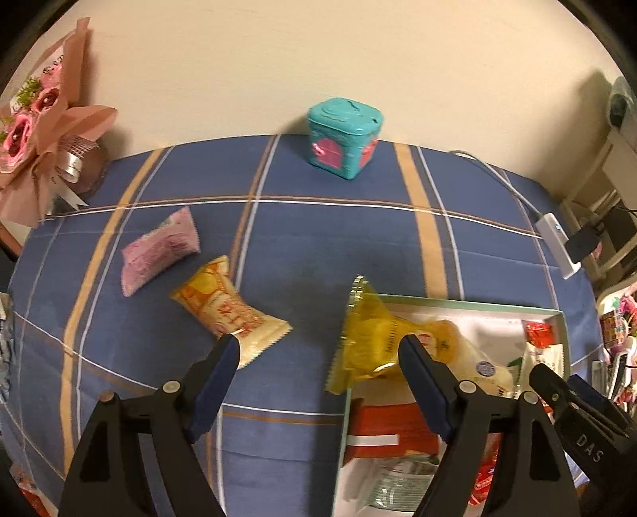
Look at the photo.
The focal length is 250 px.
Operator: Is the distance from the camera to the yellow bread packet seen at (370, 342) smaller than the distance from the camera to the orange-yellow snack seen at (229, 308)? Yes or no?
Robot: yes
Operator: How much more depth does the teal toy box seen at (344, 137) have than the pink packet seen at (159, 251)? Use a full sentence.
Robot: Depth-wise, the teal toy box seen at (344, 137) exceeds the pink packet seen at (159, 251) by 33 mm.
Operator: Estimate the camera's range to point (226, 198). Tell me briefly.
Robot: The z-distance from the camera to point (226, 198) is 285 mm.
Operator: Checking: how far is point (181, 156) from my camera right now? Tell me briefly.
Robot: The distance between the lens and point (181, 156) is 334 mm.
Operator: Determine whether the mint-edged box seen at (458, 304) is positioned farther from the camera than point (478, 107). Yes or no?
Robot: no
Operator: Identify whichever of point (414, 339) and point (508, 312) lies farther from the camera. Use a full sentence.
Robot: In terms of distance to the camera, between point (414, 339) and point (508, 312) the larger belongs to point (508, 312).
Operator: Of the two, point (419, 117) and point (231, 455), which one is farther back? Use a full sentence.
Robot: Of point (419, 117) and point (231, 455), the camera is farther from point (419, 117).
